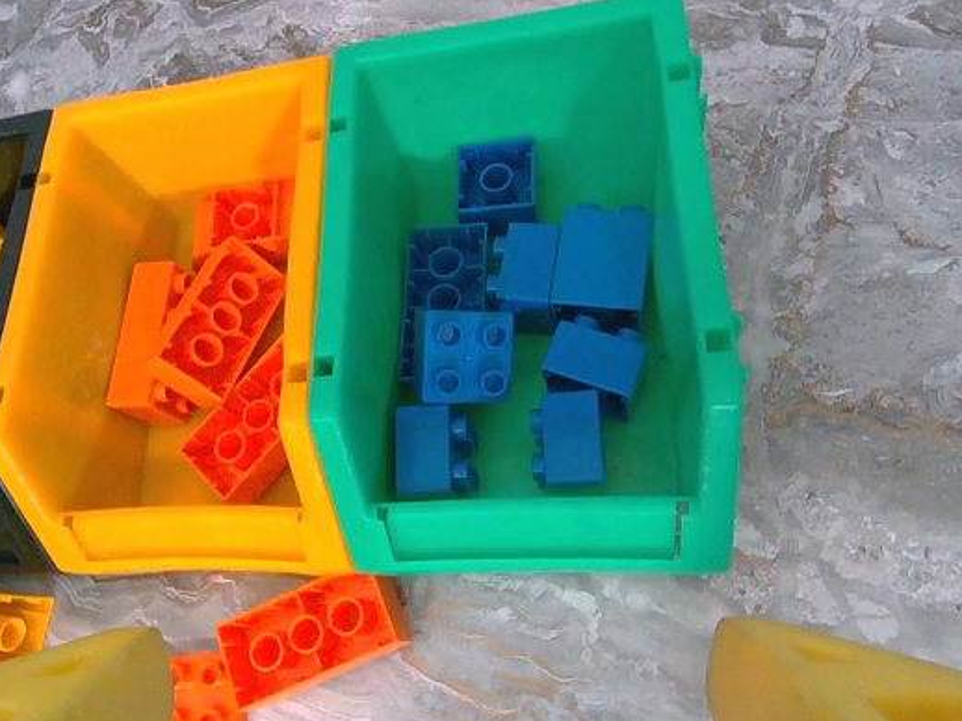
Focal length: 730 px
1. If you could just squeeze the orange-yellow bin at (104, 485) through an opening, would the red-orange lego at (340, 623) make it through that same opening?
Yes
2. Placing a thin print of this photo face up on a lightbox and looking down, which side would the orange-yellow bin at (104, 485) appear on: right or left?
Left
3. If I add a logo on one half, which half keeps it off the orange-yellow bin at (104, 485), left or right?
Right
